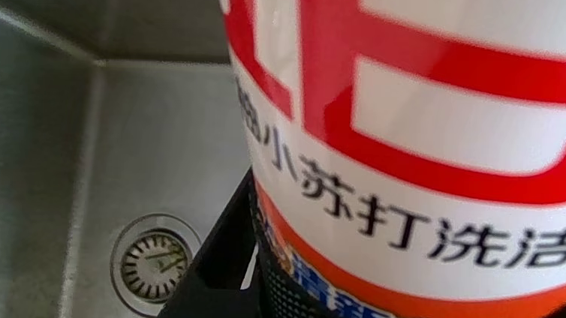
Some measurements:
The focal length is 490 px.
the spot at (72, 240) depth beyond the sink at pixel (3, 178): 8.9 cm.
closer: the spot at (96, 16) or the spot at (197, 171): The spot at (96, 16).
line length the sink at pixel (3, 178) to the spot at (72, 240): 12.1 cm.
